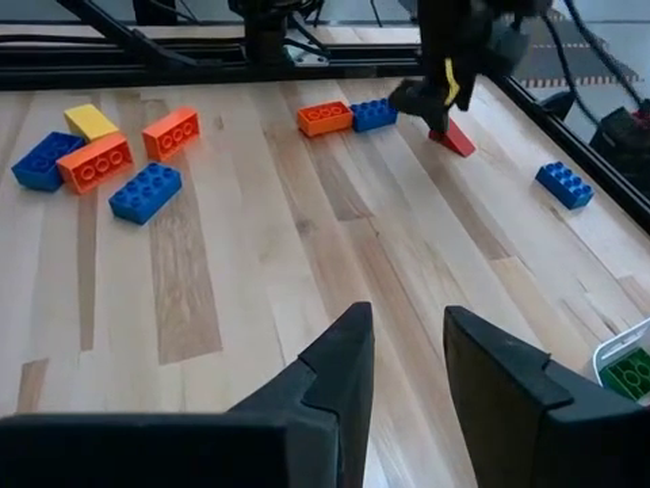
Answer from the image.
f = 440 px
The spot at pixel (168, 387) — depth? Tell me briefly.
I'd estimate 0.328 meters.

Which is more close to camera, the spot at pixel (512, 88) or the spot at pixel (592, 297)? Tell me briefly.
That's the spot at pixel (592, 297).

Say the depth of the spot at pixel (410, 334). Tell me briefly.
The spot at pixel (410, 334) sits about 0.371 meters away.

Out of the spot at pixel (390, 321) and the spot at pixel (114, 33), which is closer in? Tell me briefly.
The spot at pixel (390, 321) is in front.

